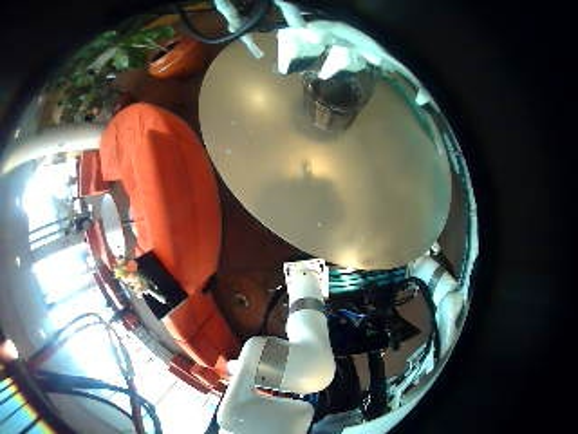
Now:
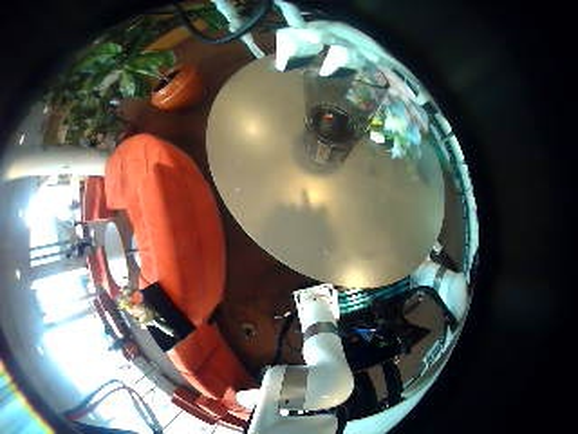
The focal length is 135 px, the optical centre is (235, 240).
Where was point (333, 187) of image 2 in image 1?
[334, 155]
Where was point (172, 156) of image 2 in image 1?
[168, 124]
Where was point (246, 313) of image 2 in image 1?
[241, 284]
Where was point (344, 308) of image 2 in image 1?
[334, 287]
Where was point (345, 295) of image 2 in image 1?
[337, 274]
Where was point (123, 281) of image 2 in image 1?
[118, 250]
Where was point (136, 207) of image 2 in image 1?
[131, 177]
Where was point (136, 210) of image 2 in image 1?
[131, 180]
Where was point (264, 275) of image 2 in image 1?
[259, 248]
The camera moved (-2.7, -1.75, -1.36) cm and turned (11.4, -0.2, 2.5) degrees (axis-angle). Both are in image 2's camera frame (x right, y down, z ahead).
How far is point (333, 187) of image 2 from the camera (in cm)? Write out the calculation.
Same point in image 1: (334, 155)
Lens distortion: too large to triangulate
Estimated depth: about 25.9 cm
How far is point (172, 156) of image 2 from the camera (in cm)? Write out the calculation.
Same point in image 1: (168, 124)
Lens distortion: too large to triangulate
Estimated depth: about 79.6 cm
